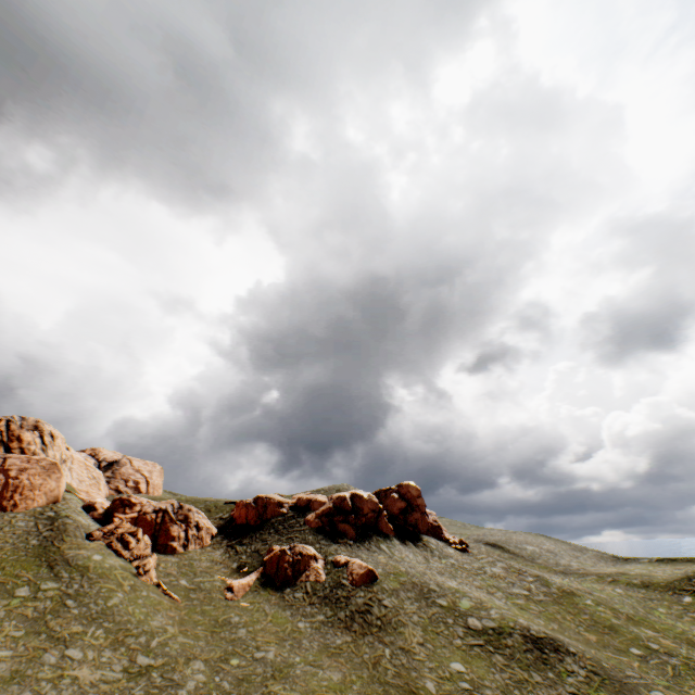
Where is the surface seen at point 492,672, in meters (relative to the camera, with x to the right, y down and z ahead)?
(10.83, 24.29, 25.95)

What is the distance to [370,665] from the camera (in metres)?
25.2

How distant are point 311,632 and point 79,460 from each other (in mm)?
55919

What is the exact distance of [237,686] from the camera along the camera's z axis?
21906 millimetres

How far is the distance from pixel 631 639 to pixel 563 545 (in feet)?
160

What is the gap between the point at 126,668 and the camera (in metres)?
21.4

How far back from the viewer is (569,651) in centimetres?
2853

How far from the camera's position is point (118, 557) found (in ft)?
104

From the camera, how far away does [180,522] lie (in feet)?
138

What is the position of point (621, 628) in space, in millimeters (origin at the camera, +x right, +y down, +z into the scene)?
(27198, 27844, 34469)

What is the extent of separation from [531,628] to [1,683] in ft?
122

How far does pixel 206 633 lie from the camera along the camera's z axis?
87.2 feet

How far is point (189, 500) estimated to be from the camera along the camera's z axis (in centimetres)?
6159

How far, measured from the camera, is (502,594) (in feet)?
127

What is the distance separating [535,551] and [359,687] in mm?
59598

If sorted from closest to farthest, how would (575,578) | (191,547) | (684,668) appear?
1. (684,668)
2. (191,547)
3. (575,578)

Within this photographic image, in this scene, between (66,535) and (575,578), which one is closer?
(66,535)

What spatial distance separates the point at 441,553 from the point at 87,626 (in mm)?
39486

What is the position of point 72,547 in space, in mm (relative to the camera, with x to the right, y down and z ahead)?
(-23828, 17342, 30078)

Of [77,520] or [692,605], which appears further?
[692,605]

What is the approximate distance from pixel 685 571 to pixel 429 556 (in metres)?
38.8

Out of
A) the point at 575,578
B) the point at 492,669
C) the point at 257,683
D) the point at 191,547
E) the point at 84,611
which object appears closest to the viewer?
the point at 257,683

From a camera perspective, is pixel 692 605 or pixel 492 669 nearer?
pixel 492 669
